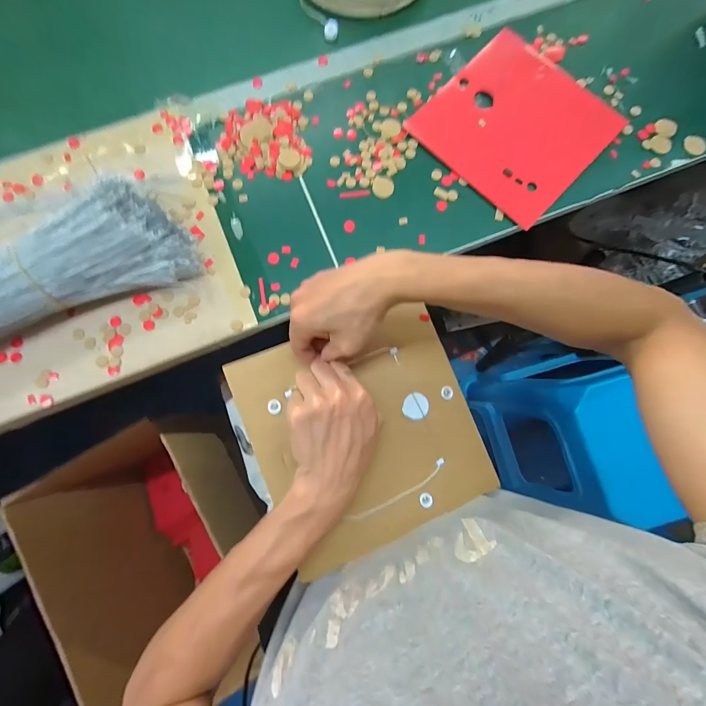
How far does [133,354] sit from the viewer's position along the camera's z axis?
40.3cm

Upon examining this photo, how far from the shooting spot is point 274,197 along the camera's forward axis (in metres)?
0.439

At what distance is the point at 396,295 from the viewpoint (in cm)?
25.6

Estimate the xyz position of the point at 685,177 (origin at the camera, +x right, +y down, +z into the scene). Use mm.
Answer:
(828, -436, 824)

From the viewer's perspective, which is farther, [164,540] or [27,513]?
[164,540]

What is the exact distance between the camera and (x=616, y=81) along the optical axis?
471 millimetres

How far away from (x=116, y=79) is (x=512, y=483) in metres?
1.257

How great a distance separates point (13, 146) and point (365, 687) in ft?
2.594

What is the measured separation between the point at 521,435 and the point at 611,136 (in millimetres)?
963

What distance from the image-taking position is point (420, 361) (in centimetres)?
35.1

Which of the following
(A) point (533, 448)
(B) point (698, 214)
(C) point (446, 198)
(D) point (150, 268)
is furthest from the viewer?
(A) point (533, 448)

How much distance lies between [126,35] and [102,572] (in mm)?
1175

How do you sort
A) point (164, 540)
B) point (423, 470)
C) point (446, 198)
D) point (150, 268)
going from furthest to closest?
point (164, 540)
point (446, 198)
point (150, 268)
point (423, 470)

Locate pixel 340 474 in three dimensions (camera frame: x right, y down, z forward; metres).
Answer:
(-0.010, 0.100, 0.271)

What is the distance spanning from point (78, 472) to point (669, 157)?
125.2cm

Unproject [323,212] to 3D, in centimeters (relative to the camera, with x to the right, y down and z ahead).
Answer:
(-3.9, -18.5, 43.3)

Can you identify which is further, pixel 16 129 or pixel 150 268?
pixel 16 129

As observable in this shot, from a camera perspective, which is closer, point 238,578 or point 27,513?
point 238,578

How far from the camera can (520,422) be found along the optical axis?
117.4 cm

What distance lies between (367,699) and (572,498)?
2.440ft

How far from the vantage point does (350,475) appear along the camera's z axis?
0.275 m

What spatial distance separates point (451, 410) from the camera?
1.141ft

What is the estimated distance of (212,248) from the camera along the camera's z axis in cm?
42.6
